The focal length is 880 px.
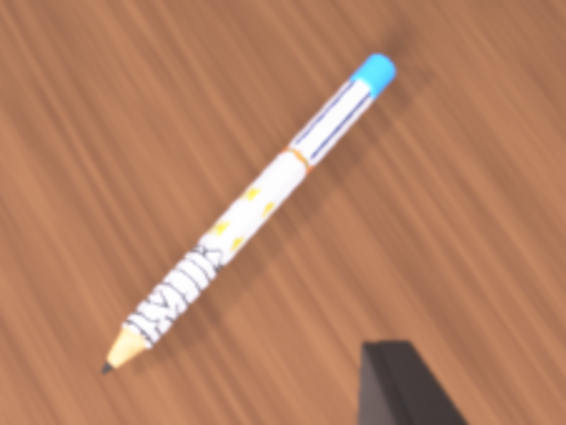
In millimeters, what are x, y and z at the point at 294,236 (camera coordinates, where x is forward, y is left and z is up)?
(235, -3, -6)

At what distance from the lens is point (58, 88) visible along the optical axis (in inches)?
9.40

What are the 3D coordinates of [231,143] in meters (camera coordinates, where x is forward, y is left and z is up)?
(0.242, 0.014, 0.019)

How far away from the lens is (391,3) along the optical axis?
272mm

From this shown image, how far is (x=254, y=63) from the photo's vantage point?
0.254m

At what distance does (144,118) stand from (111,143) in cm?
1.2

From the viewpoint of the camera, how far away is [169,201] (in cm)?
23.2

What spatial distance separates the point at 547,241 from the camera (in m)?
0.249

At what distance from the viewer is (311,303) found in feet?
0.749

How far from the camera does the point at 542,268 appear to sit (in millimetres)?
246

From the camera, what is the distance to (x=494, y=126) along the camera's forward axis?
0.261 m
